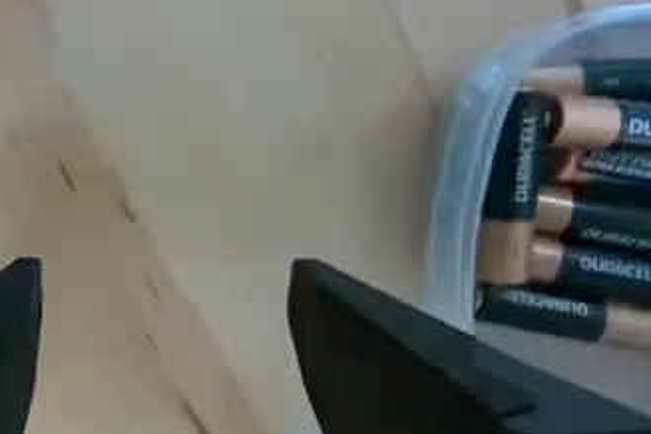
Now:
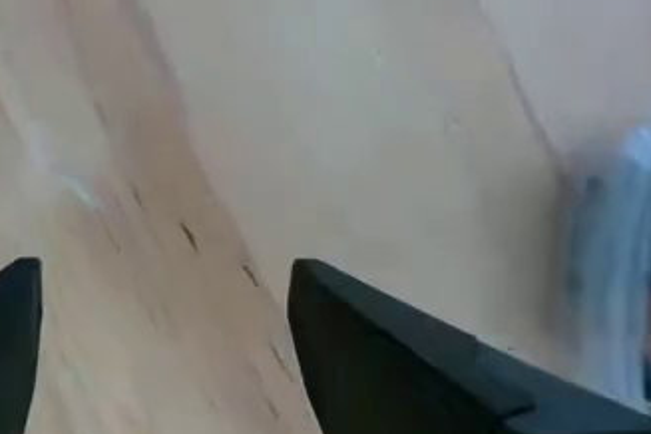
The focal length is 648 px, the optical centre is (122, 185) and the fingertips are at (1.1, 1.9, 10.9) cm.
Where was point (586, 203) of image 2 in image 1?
[452, 133]
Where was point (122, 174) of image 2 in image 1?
out of view
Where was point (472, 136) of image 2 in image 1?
[346, 66]
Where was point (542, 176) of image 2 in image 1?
[413, 106]
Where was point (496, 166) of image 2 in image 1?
[367, 96]
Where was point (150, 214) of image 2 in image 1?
[24, 153]
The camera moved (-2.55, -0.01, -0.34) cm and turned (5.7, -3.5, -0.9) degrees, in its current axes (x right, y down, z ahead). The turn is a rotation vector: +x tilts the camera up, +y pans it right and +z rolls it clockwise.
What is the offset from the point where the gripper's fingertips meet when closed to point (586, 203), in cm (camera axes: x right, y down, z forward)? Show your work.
Match in image 1: (452, 133)
Lens distortion: small
Corrected for the turn = (452, 133) rotated by (-5.7, 3.5, 0.9) degrees = (503, 203)
Shift in x = 503 − 586 = -83 px
Pixels from centre = 503 − 122 = 381 px
Depth = (focal length × move right − pixels from centre × move ahead) / shift = (648 × (-2.55) − 381 × (-0.34)) / (-83) = (-1652.4 − (-129.54)) / (-83) = -1522.86 / (-83) = 18.3 cm
Right of the camera ≈ 13.3 cm
Down from the camera ≈ 0.5 cm
Offset = (right, down, depth) − fingertips = (13.3, 0.5, 18.3) − (1.1, 1.9, 10.9) = (12.2, -1.4, 7.4) cm
Would closing now pinch that exact spot? no
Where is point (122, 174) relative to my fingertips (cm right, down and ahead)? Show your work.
Match in image 1: out of view, so can't triangulate
Depth by eye ≈ 19.6 cm
Right of the camera = (x − centre x) × depth / focal length = (122 − 122) × 19.6 / 648 = 0.0 cm
Down from the camera = (y − centre y) × depth / focal length = (174 − 185) × 19.6 / 648 = -0.3 cm
Offset = (right, down, depth) − fingertips = (0.0, -0.3, 19.6) − (1.1, 1.9, 10.9) = (-1.1, -2.2, 8.7) cm
Would closing now pinch that exact spot? no
